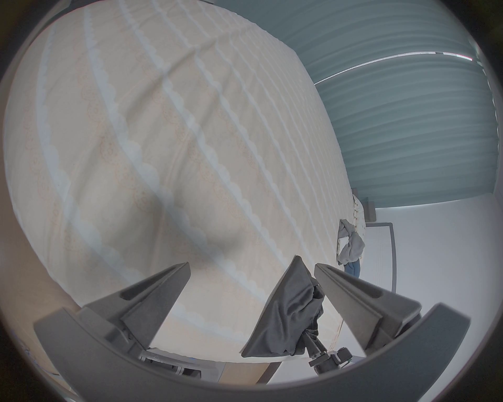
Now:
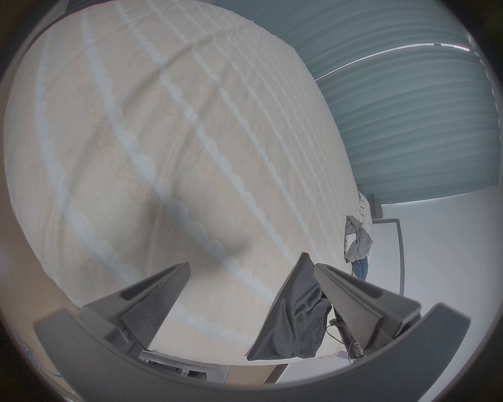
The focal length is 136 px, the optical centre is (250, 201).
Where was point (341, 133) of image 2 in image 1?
[338, 137]
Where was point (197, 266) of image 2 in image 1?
[197, 269]
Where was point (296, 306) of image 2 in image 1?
[288, 306]
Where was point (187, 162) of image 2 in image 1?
[188, 171]
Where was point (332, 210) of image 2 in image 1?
[326, 214]
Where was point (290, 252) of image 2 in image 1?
[284, 256]
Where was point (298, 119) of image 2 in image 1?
[295, 126]
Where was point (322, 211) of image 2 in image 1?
[316, 215]
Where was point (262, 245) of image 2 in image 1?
[257, 249]
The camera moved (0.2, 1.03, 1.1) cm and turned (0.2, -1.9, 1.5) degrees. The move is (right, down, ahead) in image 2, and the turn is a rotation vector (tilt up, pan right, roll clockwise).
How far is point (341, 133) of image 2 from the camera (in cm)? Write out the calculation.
In image 1: (338, 137)
Lens distortion: too large to triangulate
Estimated depth ~ 117.1 cm
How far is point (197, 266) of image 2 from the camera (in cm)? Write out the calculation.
In image 1: (197, 269)
Lens distortion: too large to triangulate
Estimated depth ~ 12.3 cm
